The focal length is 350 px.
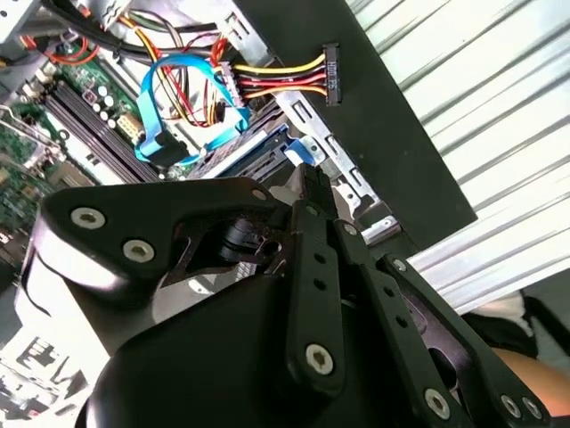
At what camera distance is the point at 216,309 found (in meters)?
0.073

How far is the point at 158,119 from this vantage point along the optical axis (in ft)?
0.496

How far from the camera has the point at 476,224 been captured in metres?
0.390

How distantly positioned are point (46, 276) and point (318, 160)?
0.479 ft

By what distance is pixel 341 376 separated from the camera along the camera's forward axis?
2.51 inches

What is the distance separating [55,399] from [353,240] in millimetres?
423

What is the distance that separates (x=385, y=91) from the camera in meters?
0.159

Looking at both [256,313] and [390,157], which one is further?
[390,157]

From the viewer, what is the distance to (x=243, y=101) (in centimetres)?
16.8

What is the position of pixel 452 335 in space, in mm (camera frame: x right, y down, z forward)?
(48, 35, 100)

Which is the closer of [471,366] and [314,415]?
[314,415]

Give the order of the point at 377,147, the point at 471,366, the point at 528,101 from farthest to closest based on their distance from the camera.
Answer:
the point at 528,101
the point at 377,147
the point at 471,366

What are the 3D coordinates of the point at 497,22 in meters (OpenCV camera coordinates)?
(0.179, -0.158, 0.291)

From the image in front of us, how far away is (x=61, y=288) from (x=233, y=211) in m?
0.048

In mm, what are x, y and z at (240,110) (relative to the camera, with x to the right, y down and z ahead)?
(-29, -67, 233)

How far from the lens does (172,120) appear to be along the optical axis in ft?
1.091

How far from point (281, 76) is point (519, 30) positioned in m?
0.260

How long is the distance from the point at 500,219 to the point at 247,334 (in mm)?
398

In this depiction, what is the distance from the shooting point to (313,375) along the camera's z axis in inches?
2.38

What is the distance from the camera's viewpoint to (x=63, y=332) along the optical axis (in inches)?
2.89

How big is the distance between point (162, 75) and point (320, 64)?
0.155 meters

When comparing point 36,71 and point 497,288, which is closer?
point 36,71

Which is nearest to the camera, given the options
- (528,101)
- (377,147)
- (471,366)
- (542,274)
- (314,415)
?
(314,415)
